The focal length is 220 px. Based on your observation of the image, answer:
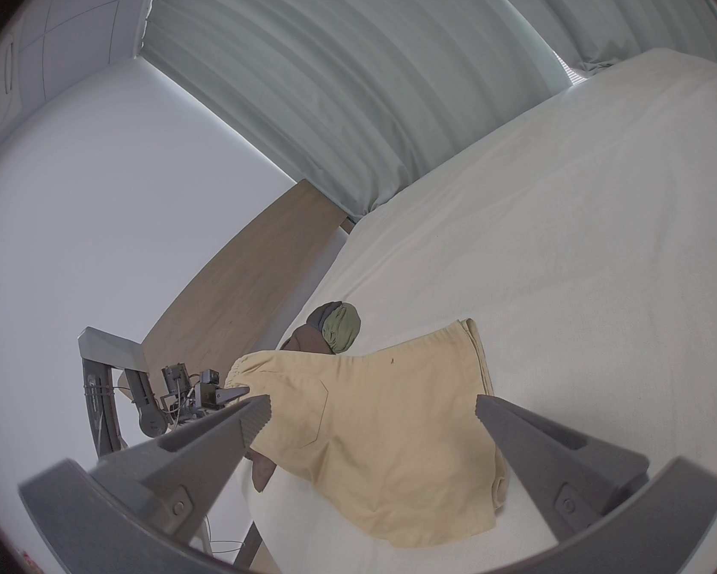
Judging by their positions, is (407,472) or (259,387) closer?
(407,472)

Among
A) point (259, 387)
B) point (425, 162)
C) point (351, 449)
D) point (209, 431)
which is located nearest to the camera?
point (209, 431)

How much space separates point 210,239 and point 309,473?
3.705ft

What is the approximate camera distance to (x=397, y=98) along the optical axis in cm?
84.3

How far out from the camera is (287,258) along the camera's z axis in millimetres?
1148

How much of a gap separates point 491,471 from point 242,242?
1.21 metres

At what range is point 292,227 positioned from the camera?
122.3 cm

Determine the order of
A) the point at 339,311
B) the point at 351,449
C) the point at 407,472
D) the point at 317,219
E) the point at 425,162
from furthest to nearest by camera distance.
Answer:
the point at 317,219 → the point at 425,162 → the point at 339,311 → the point at 351,449 → the point at 407,472

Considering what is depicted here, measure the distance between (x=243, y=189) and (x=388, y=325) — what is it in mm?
1241

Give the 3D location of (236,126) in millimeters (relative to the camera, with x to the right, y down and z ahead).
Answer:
(-826, -1055, 1170)

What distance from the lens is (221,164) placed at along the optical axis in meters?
1.13

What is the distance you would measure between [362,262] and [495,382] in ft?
2.18

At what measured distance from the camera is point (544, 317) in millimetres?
197

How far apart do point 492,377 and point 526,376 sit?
0.04 metres

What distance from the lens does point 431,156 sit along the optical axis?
3.312 feet

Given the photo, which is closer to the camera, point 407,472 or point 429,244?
point 407,472

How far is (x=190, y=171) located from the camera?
3.317 ft

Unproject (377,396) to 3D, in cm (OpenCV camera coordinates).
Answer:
(2.9, 17.0, 32.4)

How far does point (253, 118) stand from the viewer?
1.12 metres

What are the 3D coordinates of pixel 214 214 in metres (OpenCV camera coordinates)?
(-0.777, -0.384, 1.047)

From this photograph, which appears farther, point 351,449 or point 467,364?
point 351,449

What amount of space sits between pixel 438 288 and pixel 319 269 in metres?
0.94

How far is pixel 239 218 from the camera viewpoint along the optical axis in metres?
1.13
